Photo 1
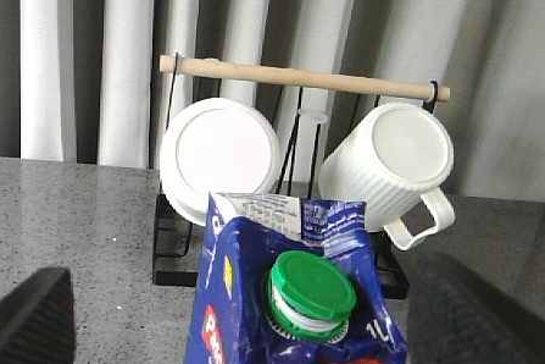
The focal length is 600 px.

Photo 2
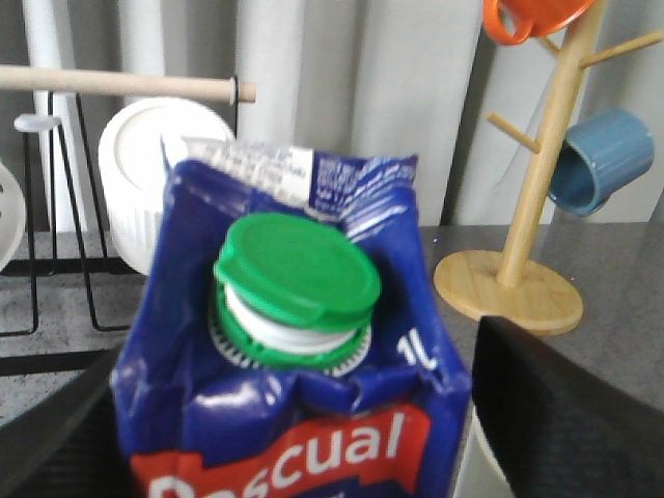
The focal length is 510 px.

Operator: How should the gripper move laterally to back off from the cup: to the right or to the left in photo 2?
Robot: left
